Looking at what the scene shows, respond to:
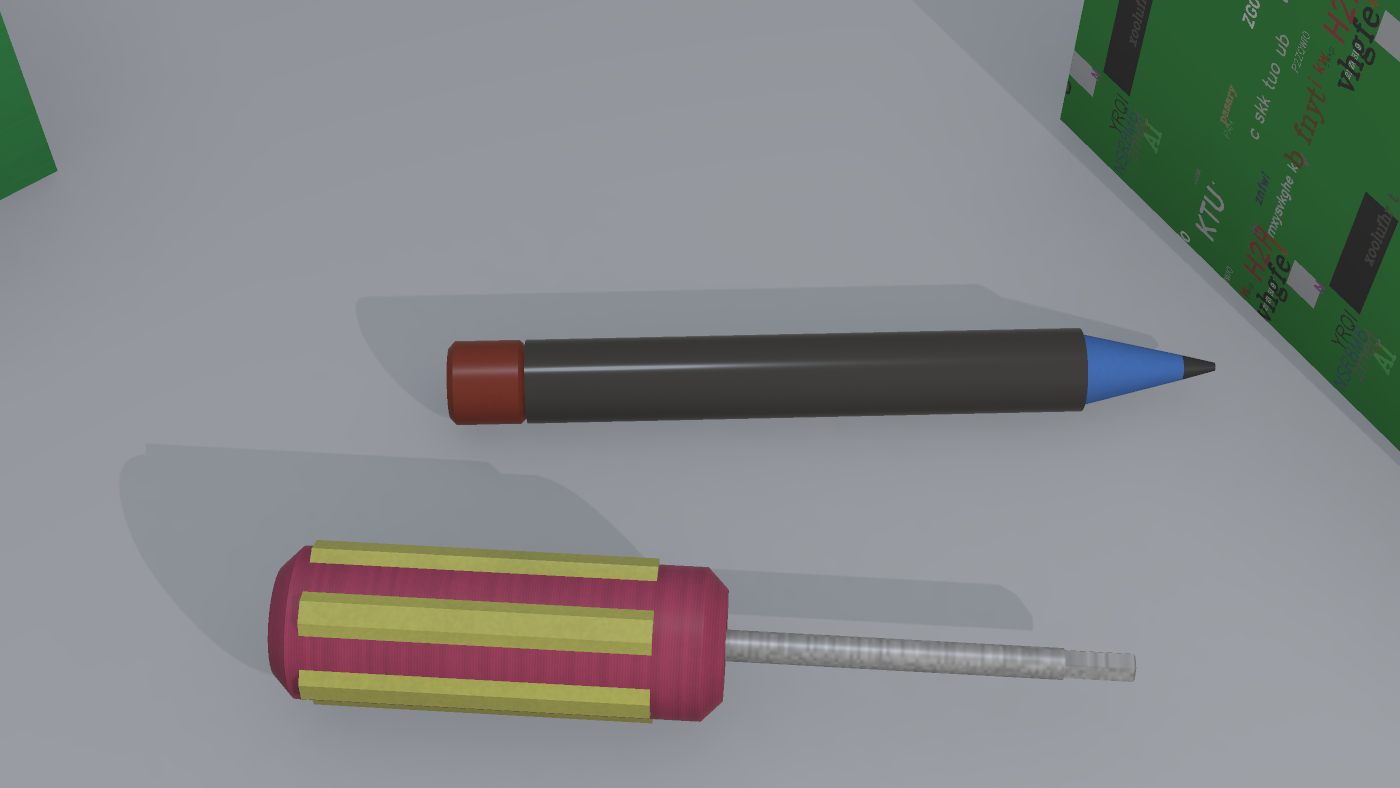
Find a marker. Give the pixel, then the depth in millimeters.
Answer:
[798,375], 337 millimeters

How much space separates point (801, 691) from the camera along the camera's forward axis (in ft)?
1.045

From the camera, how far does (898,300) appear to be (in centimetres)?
36.0

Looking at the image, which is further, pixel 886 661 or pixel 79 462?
pixel 79 462

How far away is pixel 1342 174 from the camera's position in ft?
1.058

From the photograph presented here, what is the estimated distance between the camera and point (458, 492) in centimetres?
33.8

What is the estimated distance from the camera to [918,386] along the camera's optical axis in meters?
0.337

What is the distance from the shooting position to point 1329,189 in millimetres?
327

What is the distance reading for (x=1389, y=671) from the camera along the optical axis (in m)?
0.321

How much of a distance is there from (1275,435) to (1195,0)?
0.229 feet

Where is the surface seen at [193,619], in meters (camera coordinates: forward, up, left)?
(0.325, -0.034, 0.076)

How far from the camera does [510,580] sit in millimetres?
303

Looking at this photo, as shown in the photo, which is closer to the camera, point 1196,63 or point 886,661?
point 886,661

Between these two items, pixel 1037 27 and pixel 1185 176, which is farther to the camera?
pixel 1037 27

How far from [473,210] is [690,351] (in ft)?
0.184

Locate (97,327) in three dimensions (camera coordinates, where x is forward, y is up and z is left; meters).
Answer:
(0.357, 0.011, 0.099)

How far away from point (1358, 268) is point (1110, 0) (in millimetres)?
61

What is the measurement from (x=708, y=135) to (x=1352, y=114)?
0.115m
